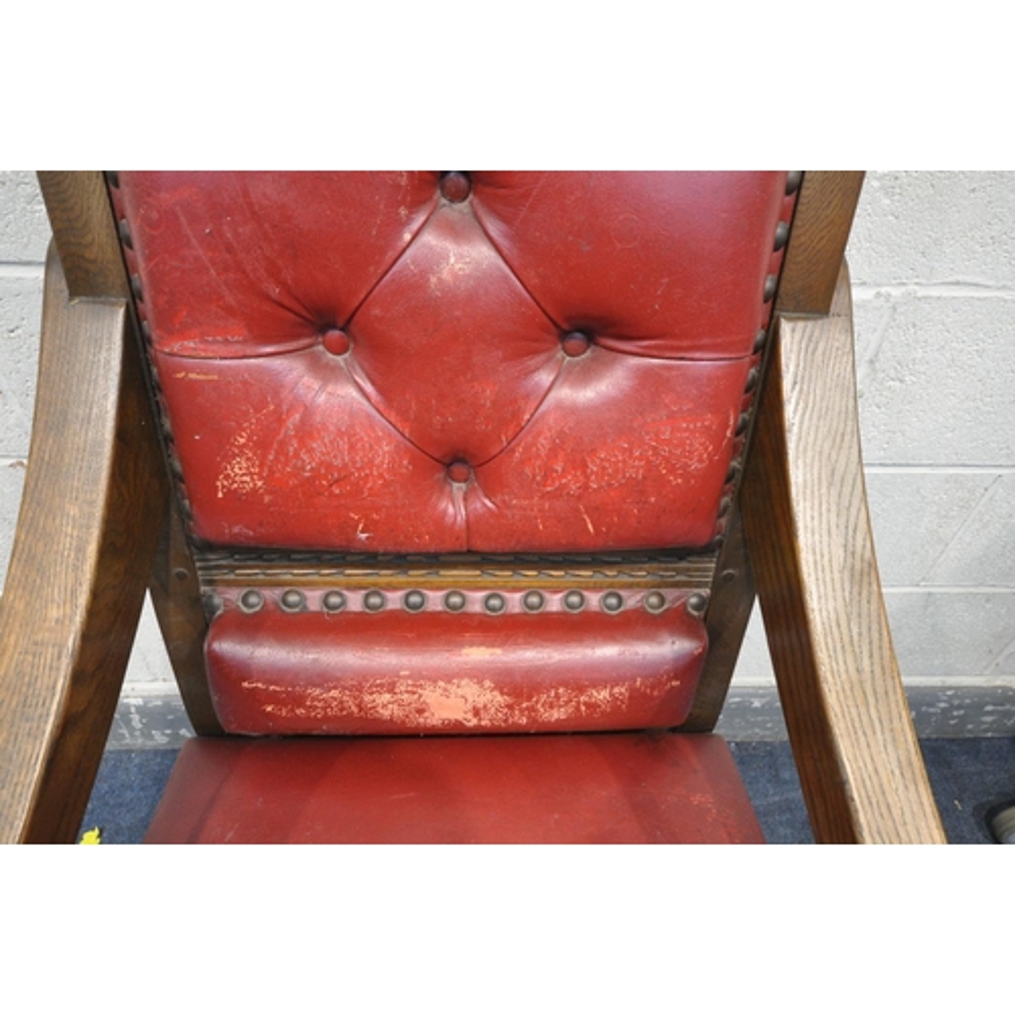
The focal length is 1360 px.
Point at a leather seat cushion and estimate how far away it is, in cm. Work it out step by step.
Location: (457, 788)
Edge pixels: (165, 794), (743, 788)
Size in pixels = sqrt((743 - 165)^2 + (794 - 788)^2) = 578 px
Real size: about 44.6 cm
Distance from the camera = focal length * real size / size in pixels = 1360 * 44.6 / 578 = 104.9 cm
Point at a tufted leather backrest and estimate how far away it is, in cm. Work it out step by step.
Location: (451, 429)
Edge pixels: (165, 429), (743, 429)
Size in pixels = 743 - 165 = 578 px
Real size: about 41.1 cm
Distance from the camera = focal length * real size / size in pixels = 1360 * 41.1 / 578 = 96.7 cm
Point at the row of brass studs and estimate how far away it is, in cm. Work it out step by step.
Location: (457, 601)
Edge pixels: (238, 601), (705, 601)
Size in pixels = 705 - 238 = 467 px
Real size: about 36.3 cm
Distance from the camera = focal length * real size / size in pixels = 1360 * 36.3 / 467 = 105.7 cm
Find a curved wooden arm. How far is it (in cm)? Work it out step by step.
Location: (829, 593)
Edge pixels: (788, 317), (865, 841)
Size in pixels = sqrt((865 - 788)^2 + (841 - 317)^2) = 530 px
Real size: about 36.1 cm
Distance from the camera = focal length * real size / size in pixels = 1360 * 36.1 / 530 = 92.6 cm
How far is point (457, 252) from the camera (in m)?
0.892
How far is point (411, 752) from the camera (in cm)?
107.6
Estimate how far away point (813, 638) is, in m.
0.910
